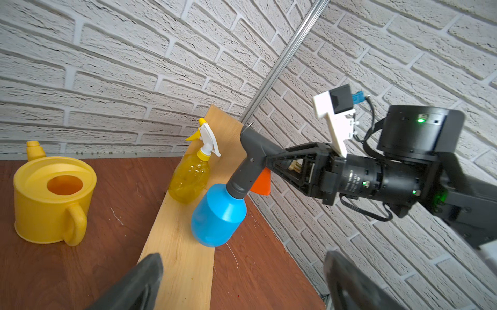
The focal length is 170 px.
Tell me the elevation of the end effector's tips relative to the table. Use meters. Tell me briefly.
The fingertips are 0.361 meters off the table.
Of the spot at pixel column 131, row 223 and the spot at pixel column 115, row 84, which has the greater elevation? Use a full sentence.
Of the spot at pixel column 131, row 223 and the spot at pixel column 115, row 84, the spot at pixel column 115, row 84 is higher.
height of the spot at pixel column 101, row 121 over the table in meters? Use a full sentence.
Measured up from the table, the spot at pixel column 101, row 121 is at 0.095 meters.
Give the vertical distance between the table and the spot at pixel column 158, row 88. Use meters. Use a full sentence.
Relative to the table, the height of the spot at pixel column 158, row 88 is 0.221 meters.
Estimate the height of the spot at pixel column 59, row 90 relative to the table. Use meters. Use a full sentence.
The spot at pixel column 59, row 90 is 0.159 meters above the table.
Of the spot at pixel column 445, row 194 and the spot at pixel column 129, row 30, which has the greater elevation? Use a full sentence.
The one that's higher is the spot at pixel column 445, row 194.
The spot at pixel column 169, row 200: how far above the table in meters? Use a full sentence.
Measured up from the table, the spot at pixel column 169, row 200 is at 0.073 meters.
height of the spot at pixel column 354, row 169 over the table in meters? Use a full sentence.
The spot at pixel column 354, row 169 is 0.408 meters above the table.
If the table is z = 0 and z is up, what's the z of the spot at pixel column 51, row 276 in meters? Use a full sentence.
The spot at pixel column 51, row 276 is 0.000 meters above the table.
